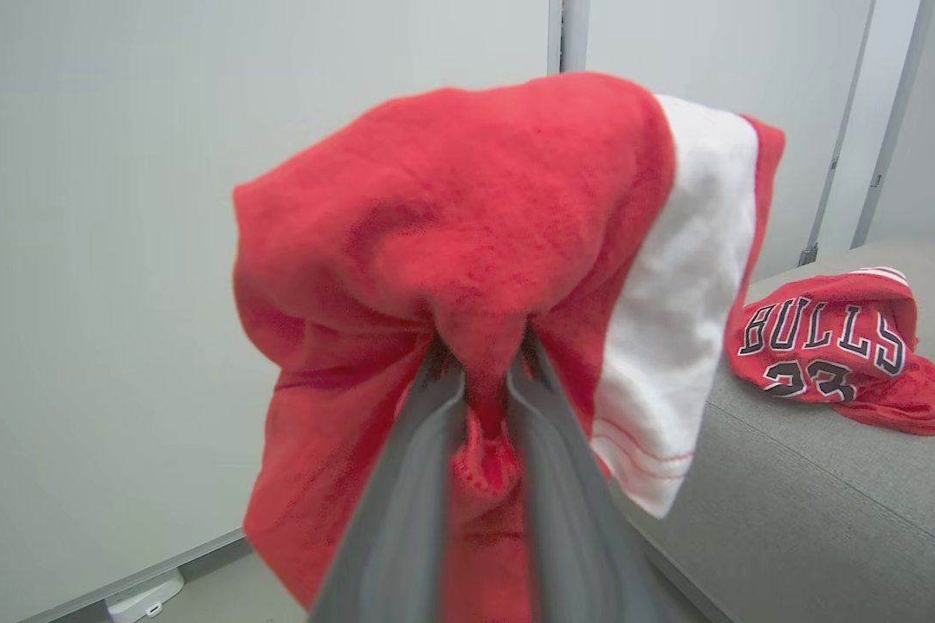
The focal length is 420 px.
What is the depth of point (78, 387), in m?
0.46
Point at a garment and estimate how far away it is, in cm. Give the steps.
Position in the image: (821, 340)
Opposite edges: (844, 415), (877, 267)
Size in the image = √((877 − 844)² + (415 − 267)²) = 152 px
Actual size ≈ 15.1 cm
Distance from the camera = focal length × actual size / size in the image = 420 × 15.1 / 152 = 41.7 cm
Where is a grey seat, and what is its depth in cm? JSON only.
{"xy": [844, 520], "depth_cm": 34.9}
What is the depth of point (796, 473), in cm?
38.6
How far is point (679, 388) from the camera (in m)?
0.10
